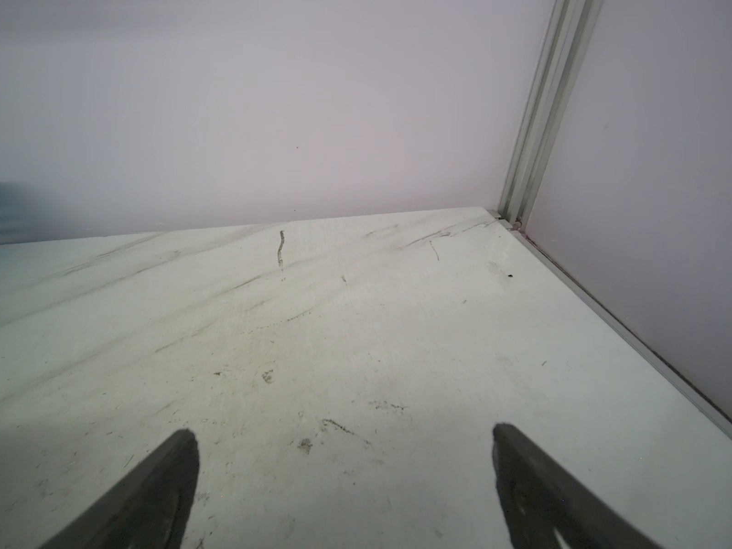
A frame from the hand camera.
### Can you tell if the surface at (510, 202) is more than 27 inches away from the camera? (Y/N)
N.

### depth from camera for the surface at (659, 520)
About 6.8 inches.

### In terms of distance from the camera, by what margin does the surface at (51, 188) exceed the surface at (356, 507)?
About 6.5 inches.

